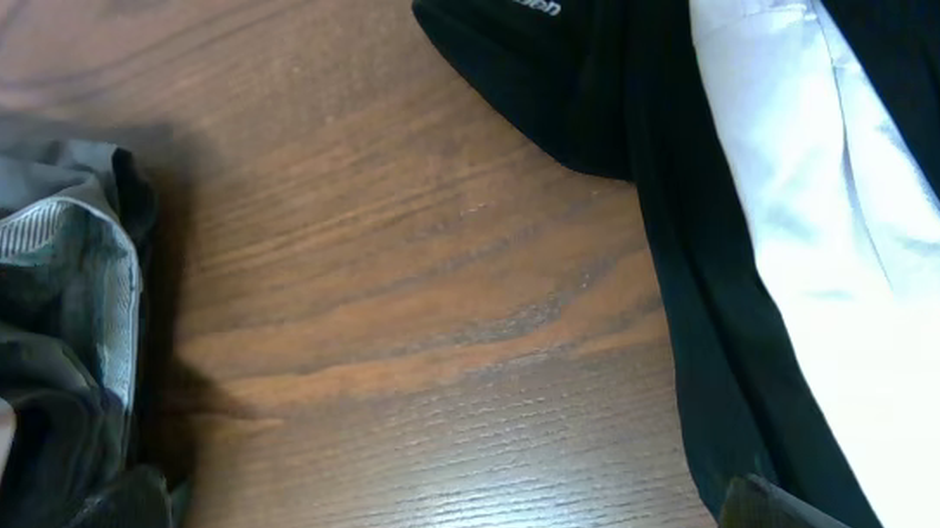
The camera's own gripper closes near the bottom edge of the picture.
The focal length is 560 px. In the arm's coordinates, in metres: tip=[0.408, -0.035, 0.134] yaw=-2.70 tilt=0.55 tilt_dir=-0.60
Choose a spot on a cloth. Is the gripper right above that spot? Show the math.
Cloth: pixel (871, 274)
Going straight down, the gripper lands at: (549, 408)
Gap right in the image ≈ 0.108 m
Gap up in the image ≈ 0.052 m
Image right, in the arm's axes = (cos(yaw), sin(yaw)) = (cos(-2.70), sin(-2.70)) = (-0.904, -0.427)
Image up, in the arm's axes = (-sin(yaw), cos(yaw)) = (0.427, -0.904)
Move = gap right × image right + gap up × image up = 0.108 × (-0.904, -0.427) + 0.052 × (0.427, -0.904) = (-0.075, -0.093) m
Goal = tip + move = (0.408, -0.035) + (-0.075, -0.093) = (0.333, -0.128) m
Distance to move = √((-0.075)² + (-0.093)²) = 0.119 m
Lined up (within 0.02 m)? 0.119 ≥ 0.02, so no
